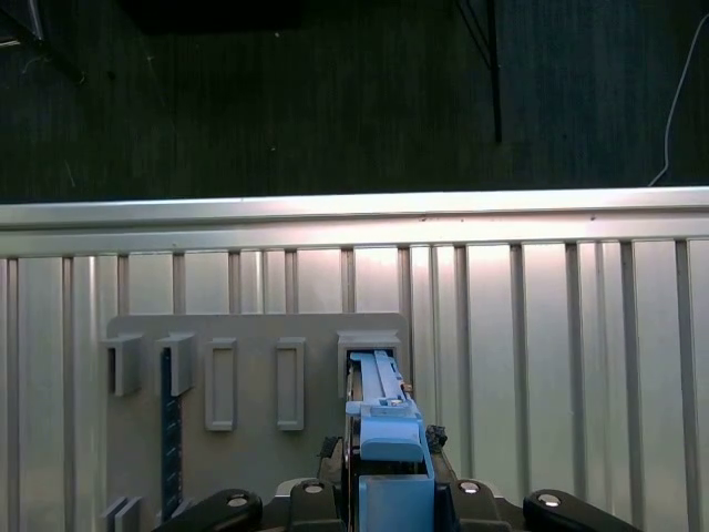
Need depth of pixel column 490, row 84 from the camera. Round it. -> 45 inches
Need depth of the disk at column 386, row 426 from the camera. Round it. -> 5 inches
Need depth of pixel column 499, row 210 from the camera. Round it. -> 12 inches
